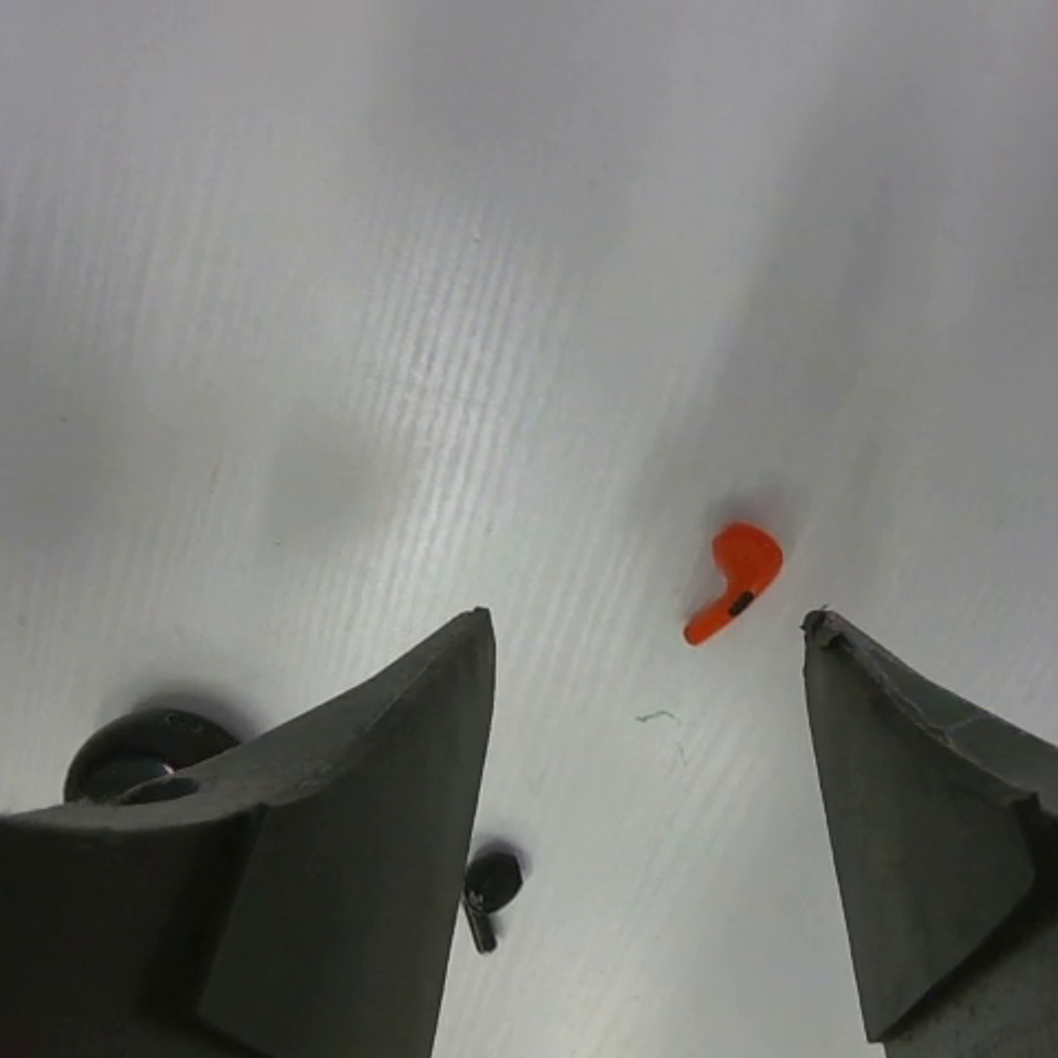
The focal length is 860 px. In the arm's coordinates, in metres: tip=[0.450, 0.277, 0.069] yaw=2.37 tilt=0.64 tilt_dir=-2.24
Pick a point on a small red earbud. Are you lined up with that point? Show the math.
Small red earbud: at (743, 552)
Spot straight below the gripper: (667, 545)
Gap right in the image ≈ 0.018 m
Gap up in the image ≈ 0.000 m
Image right, in the arm's axes = (cos(yaw), sin(yaw)) = (cos(2.37), sin(2.37)) = (-0.717, 0.697)
Image up, in the arm's axes = (-sin(yaw), cos(yaw)) = (-0.697, -0.717)
Move = gap right × image right + gap up × image up = 0.018 × (-0.717, 0.697) + 0.000 × (-0.697, -0.717) = (-0.013, 0.013) m
Goal = tip + move = (0.450, 0.277) + (-0.013, 0.013) = (0.437, 0.290) m
Distance to move = √((-0.013)² + 0.013²) = 0.018 m
Lined up (within 0.02 m)? 0.018 < 0.02, so yes
